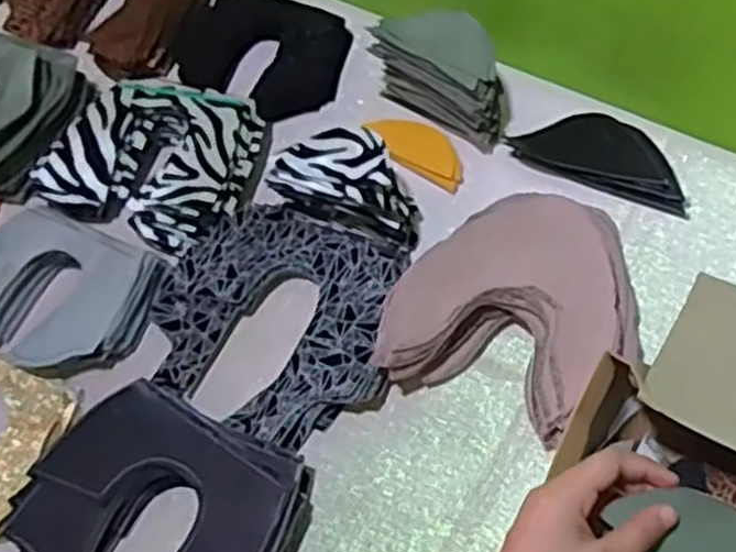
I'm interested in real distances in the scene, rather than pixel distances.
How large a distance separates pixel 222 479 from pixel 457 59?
0.39 m

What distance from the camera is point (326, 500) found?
0.61 m

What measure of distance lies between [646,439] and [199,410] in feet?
1.11

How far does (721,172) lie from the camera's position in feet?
2.17

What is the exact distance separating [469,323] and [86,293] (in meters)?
0.31

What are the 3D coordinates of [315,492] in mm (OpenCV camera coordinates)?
(-34, 161, 615)

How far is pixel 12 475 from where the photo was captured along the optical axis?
66.3 centimetres

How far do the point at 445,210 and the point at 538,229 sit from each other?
108mm

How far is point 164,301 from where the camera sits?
709 mm

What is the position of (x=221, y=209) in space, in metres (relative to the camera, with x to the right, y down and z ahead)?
(-0.111, -0.053, 0.722)

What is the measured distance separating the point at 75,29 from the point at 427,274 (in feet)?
1.59

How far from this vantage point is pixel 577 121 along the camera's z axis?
28.02 inches

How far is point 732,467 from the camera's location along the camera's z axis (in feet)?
1.71

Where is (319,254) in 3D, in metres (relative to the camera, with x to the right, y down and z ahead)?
(-0.032, -0.016, 0.689)

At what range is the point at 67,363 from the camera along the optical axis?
698 millimetres

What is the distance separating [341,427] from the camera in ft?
2.10

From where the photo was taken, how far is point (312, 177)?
692 millimetres

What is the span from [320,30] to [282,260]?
0.777ft
